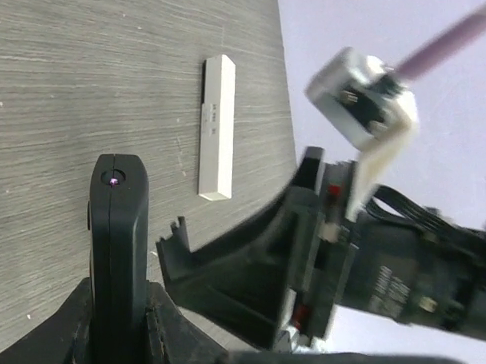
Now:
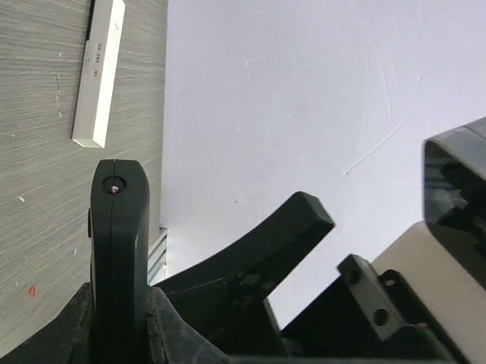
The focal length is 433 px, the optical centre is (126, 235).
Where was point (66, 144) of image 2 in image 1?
[193, 200]
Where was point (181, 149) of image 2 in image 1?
hidden
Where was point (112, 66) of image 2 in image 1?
[229, 121]
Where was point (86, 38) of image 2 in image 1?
[201, 102]
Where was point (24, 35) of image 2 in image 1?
[142, 110]
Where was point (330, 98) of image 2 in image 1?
out of view
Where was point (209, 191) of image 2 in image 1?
hidden
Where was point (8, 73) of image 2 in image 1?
[131, 144]
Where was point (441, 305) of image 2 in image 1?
out of view
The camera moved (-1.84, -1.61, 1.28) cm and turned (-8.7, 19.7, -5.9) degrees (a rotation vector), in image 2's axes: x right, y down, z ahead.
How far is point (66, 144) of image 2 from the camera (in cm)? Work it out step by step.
In image 1: (193, 200)
Lens distortion: small
Without the rotation = (193, 200) rotated by (8.7, -19.7, 5.9) degrees = (49, 131)
Shift in x = 49 - 66 = -17 px
Pixels from centre = 49 - 126 = -77 px
Depth = (focal length · move right - pixels from centre · move ahead) / shift = (433 · (-1.84) - (-77) · 1.28) / (-17) = (-796.72 - (-98.56)) / (-17) = -698.16 / (-17) = 41.1 cm
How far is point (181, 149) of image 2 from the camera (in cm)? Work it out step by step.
In image 1: hidden, so can't triangulate
Depth by eye ≈ 77.0 cm
